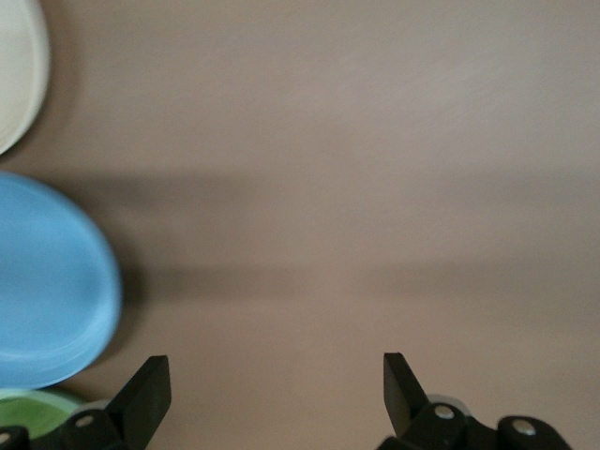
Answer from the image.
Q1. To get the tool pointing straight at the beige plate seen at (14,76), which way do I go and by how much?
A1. The sideways and vertical offset from the gripper's axis to the beige plate seen at (14,76) is 8.3 inches to the left and 6.4 inches up.

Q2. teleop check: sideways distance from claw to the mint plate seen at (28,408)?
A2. In the left-right direction, the mint plate seen at (28,408) is displaced from the claw by 10.0 inches to the left.

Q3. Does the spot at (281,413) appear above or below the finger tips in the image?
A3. In the image, the spot at (281,413) is below the finger tips.

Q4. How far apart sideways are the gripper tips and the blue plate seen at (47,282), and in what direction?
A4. I need to move sideways to line up with the blue plate seen at (47,282), and the move is 8.5 inches to the left.

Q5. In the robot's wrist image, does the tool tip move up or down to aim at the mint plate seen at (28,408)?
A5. In the camera picture, the vertical way to aim at the mint plate seen at (28,408) is down.

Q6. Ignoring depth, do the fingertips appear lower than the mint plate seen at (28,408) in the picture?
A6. No.

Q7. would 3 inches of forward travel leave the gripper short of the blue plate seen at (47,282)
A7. yes

